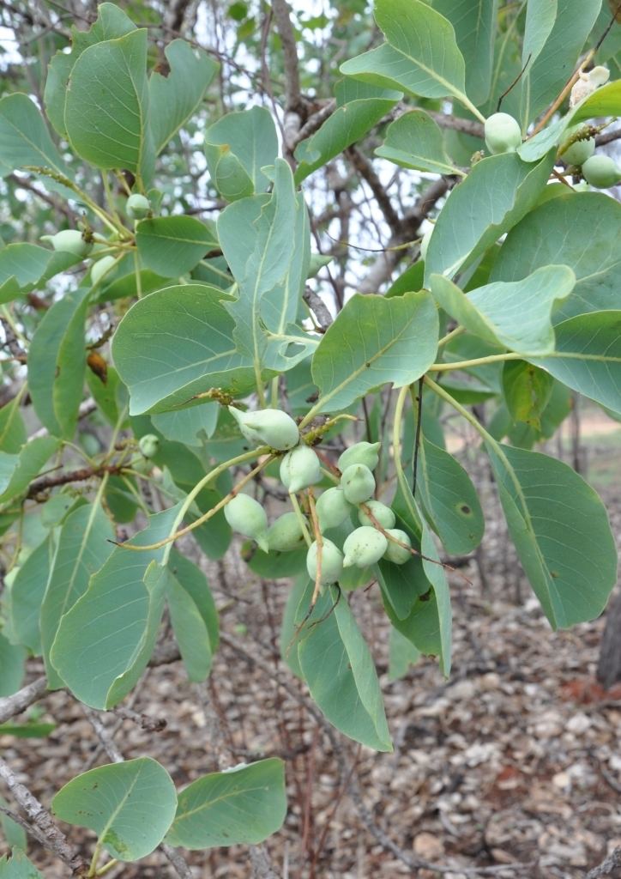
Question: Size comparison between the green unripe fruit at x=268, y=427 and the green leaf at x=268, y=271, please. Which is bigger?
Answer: The green leaf

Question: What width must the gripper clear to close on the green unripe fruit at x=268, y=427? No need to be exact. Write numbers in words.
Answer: Two centimetres

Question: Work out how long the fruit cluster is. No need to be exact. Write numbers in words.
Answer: Twelve centimetres

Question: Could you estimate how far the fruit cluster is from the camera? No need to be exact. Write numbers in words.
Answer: Sixty-two centimetres

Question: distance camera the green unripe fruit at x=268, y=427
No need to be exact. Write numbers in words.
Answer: Fifty-nine centimetres

